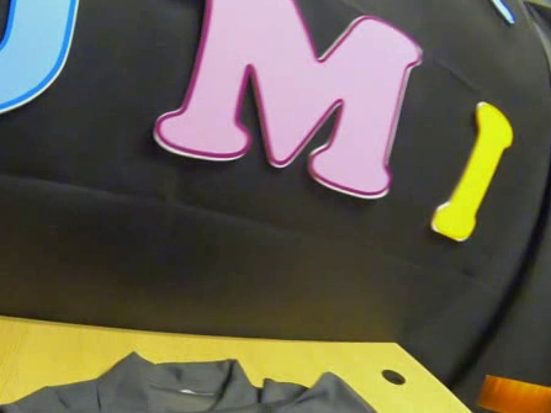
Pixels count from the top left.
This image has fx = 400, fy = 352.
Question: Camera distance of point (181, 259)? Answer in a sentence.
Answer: The camera sees point (181, 259) at a depth of 0.514 m.

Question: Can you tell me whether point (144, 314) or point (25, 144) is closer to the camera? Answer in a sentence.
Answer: In this photo, of point (144, 314) and point (25, 144), the one closer to the camera is point (25, 144).

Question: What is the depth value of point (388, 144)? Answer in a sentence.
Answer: Relative to the camera, point (388, 144) sits at a depth of 0.571 m.

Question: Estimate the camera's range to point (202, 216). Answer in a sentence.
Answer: Along the camera's viewing axis, point (202, 216) is 0.497 m out.

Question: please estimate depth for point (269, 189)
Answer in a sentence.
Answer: The estimated depth of point (269, 189) from the camera is 0.518 m.

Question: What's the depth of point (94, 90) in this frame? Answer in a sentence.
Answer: The distance between the lens and point (94, 90) is 0.383 m.

